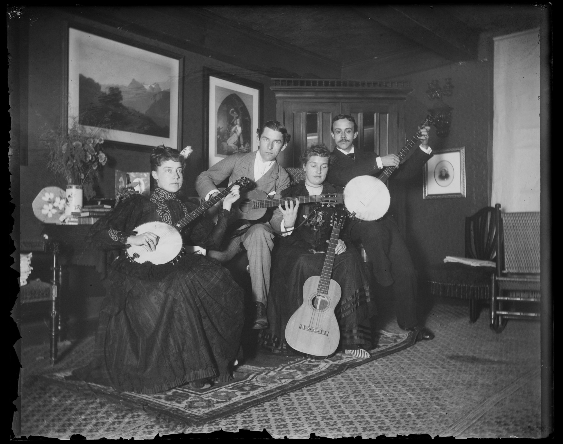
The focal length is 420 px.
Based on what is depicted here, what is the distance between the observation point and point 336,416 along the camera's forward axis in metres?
1.71

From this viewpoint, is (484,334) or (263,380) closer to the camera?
(263,380)

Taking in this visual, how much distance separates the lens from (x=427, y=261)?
259 cm

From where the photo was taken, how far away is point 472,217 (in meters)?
2.60

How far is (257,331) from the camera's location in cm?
250

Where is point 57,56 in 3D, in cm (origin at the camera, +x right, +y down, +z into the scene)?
(-111, -82, 205)

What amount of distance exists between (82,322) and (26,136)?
994 mm

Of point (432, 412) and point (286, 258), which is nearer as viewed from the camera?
point (432, 412)

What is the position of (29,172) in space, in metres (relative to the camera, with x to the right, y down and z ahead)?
(-1.22, -0.24, 2.01)

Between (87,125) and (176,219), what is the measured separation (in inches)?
30.0

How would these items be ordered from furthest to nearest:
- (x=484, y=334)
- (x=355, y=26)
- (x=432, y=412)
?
(x=484, y=334) > (x=355, y=26) > (x=432, y=412)

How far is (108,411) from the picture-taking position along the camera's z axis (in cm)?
171

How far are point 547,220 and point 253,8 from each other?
181 cm

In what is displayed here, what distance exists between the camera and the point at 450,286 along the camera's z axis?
9.12 feet

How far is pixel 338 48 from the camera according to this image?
2469 millimetres

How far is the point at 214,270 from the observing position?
2088 millimetres

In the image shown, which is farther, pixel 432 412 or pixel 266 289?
pixel 266 289

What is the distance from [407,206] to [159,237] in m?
1.46

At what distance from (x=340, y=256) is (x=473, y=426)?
106 cm

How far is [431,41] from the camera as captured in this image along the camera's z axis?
7.55 feet

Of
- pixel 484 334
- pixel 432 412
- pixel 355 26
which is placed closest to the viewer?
pixel 432 412

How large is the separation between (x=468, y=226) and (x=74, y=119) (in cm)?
238

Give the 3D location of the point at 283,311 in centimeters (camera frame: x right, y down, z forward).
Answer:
(1, 54, 250)
